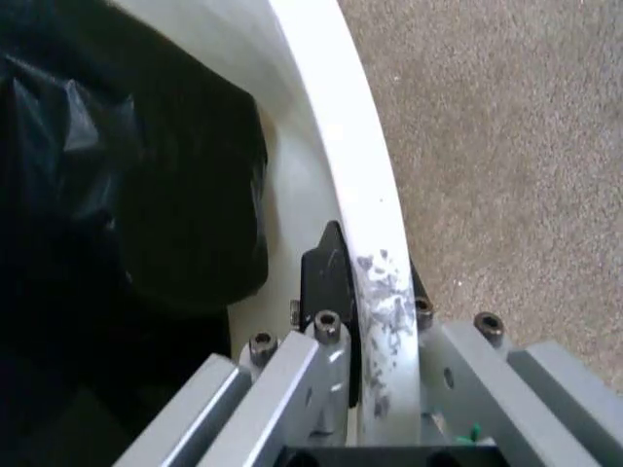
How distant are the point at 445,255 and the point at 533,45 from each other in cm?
16.7

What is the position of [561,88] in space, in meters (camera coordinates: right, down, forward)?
(0.235, -0.102, 0.288)

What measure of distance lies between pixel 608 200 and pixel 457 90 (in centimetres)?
15.3

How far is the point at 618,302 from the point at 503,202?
0.118m

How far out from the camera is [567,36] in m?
0.286

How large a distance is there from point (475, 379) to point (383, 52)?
0.298 m

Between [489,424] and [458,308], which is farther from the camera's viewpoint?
[458,308]

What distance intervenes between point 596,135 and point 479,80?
4.24 inches

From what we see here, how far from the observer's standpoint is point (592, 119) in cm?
28.4

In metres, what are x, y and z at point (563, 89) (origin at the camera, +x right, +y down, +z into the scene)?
(0.237, -0.100, 0.288)

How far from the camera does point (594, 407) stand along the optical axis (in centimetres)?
6.4

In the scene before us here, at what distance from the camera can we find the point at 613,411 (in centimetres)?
6.4

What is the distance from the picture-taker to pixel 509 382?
69 mm

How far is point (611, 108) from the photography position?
280 millimetres

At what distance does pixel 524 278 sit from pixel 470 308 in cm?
5.3

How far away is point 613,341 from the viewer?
0.934 feet

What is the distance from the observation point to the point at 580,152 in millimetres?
286

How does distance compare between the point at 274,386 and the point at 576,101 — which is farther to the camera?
the point at 576,101

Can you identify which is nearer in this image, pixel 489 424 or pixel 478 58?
pixel 489 424

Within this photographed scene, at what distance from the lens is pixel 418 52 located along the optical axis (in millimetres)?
312

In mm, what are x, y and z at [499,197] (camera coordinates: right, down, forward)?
(185, -27, 300)
